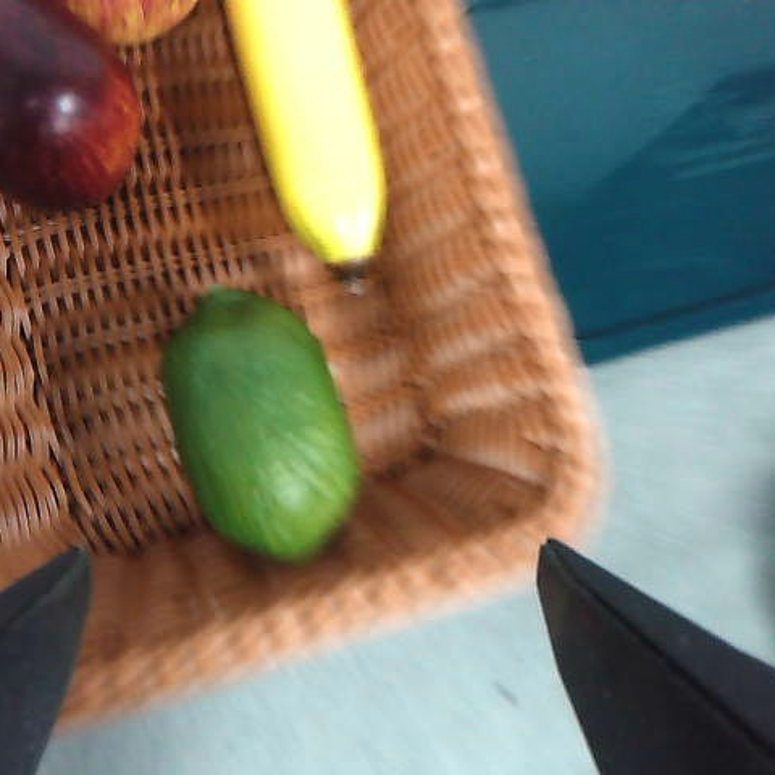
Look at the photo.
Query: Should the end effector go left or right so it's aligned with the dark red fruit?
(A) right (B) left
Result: (B) left
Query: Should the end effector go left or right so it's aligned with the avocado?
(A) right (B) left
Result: (B) left
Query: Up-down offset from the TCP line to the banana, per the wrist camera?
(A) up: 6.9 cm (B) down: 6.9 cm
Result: (A) up: 6.9 cm
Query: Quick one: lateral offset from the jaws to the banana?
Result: Left: 0.4 cm
